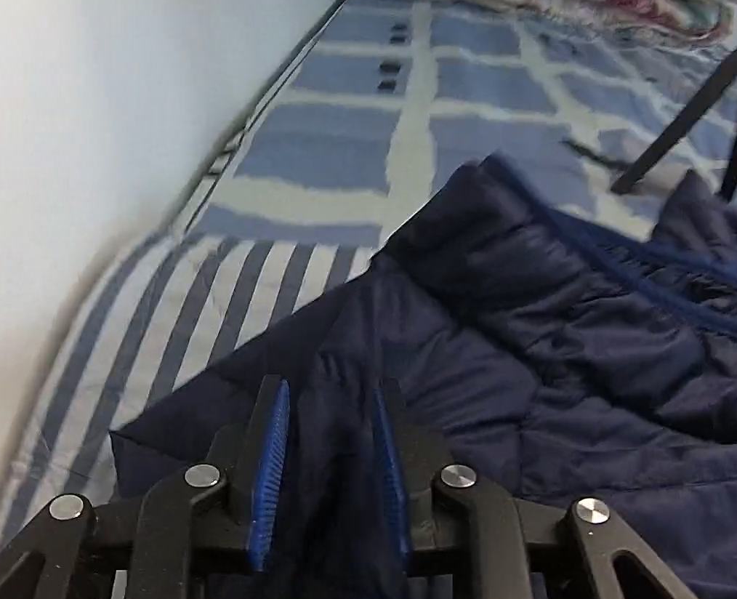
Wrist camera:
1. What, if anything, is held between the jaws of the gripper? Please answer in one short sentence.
The gripper's jaws are open and nothing is held between them.
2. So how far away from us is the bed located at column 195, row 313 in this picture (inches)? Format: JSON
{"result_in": 8.0}
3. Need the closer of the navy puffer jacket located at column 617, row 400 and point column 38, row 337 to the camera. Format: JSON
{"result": "navy puffer jacket located at column 617, row 400"}
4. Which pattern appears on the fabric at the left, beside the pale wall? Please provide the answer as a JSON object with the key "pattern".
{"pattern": "stripes"}
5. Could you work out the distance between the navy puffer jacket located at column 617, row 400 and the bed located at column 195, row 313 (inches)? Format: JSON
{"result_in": 7.4}
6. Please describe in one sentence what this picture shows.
An open black gripper with blue inner pads is positioned over a dark navy quilted garment lying on patterned blue, grey and white bedding beside a pale wall.
